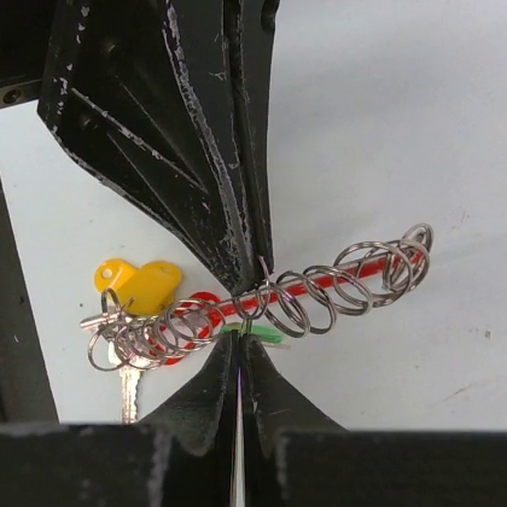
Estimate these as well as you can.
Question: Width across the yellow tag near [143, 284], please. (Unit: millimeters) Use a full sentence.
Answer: Side to side, the width of the yellow tag near [143, 284] is about 27 millimetres.

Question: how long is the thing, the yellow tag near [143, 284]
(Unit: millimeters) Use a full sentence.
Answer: The actual length of the yellow tag near [143, 284] is close to 45 millimetres.

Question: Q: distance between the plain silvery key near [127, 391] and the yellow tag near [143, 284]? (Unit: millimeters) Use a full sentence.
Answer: Measured point to point, the plain silvery key near [127, 391] and the yellow tag near [143, 284] are 61 millimetres apart.

